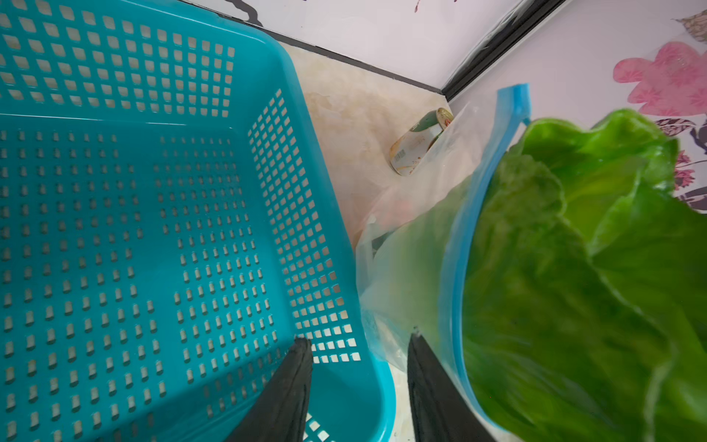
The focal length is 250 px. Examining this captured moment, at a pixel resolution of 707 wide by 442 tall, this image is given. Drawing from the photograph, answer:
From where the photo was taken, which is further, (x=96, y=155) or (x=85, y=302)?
(x=96, y=155)

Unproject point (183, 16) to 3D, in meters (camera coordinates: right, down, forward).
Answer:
(-0.144, -0.150, 0.204)

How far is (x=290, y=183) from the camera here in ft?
0.815

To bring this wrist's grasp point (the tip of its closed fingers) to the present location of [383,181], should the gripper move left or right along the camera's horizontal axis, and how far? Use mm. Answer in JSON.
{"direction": "right", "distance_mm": 46}

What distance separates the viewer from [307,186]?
0.232 meters

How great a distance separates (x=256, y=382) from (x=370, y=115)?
418 mm

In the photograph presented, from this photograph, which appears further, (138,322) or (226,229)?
(226,229)

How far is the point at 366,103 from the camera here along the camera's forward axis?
1.566 ft

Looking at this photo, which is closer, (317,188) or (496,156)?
(496,156)

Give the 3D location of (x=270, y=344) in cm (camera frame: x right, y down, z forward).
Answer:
(-8.6, 12.5, 24.5)

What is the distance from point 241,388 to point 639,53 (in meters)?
0.798

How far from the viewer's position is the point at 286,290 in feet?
0.859

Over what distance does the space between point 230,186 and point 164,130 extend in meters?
0.082

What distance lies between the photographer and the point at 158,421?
7.35 inches

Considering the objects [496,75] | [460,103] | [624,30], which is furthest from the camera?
[460,103]

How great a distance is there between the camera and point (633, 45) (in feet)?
1.529

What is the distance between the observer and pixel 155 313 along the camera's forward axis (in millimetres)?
206

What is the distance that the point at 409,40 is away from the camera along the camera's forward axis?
0.556 metres

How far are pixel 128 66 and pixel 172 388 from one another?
25.3 cm

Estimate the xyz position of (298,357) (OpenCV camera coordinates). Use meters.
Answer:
(-0.019, 0.044, 0.079)

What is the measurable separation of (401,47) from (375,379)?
608 millimetres

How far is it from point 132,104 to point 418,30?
542mm

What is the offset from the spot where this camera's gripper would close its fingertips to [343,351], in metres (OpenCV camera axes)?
(-0.011, 0.061, 0.116)

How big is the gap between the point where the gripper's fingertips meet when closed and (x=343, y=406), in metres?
0.139

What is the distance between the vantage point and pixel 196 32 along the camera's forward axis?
0.215m

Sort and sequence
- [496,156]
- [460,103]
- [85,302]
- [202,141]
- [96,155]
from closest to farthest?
[496,156] < [85,302] < [96,155] < [202,141] < [460,103]

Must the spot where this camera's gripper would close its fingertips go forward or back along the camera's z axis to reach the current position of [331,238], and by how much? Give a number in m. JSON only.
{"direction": "forward", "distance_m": 0.120}
